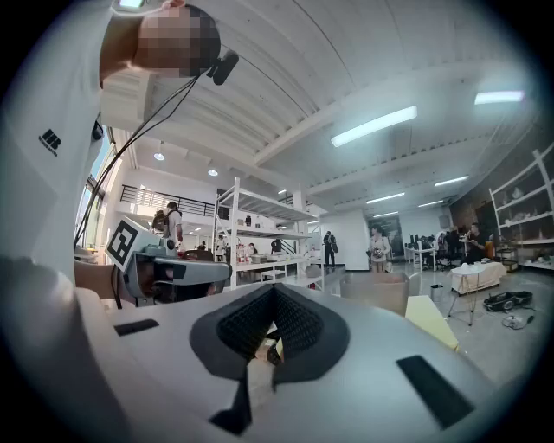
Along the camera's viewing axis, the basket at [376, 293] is 19.5 in out.
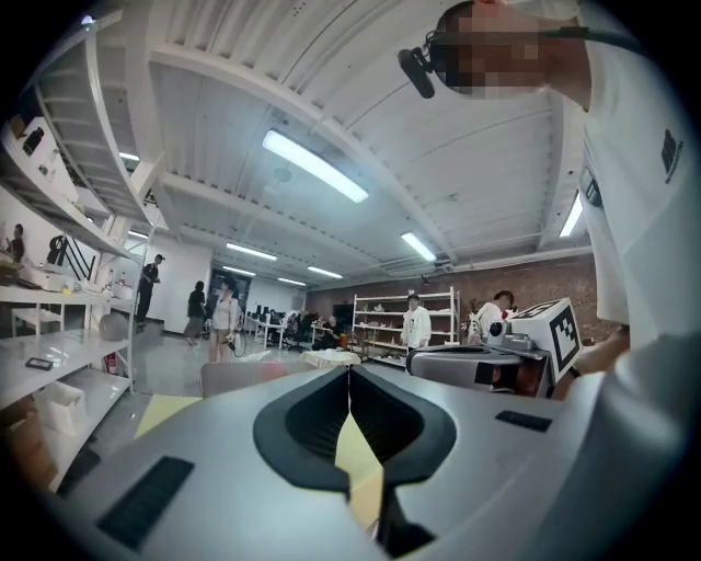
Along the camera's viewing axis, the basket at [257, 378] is 19.8 in out.
